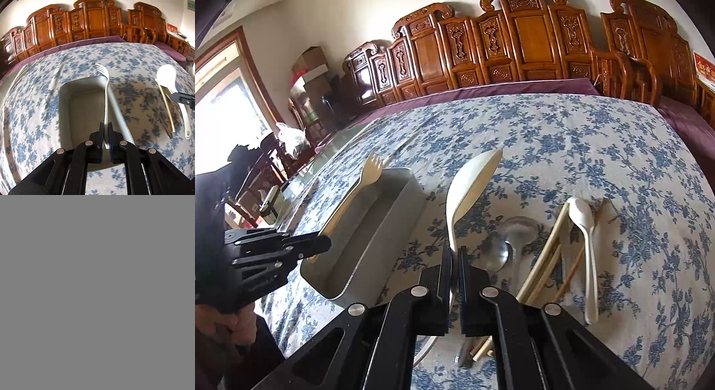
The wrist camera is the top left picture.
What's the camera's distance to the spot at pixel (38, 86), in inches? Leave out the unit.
12.6
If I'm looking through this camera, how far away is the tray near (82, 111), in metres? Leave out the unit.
0.233
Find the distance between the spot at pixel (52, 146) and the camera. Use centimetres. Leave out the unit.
18.0
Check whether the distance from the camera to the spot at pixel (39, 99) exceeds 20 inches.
No
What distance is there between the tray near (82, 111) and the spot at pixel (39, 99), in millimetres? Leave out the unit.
173
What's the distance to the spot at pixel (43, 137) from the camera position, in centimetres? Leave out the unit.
19.4
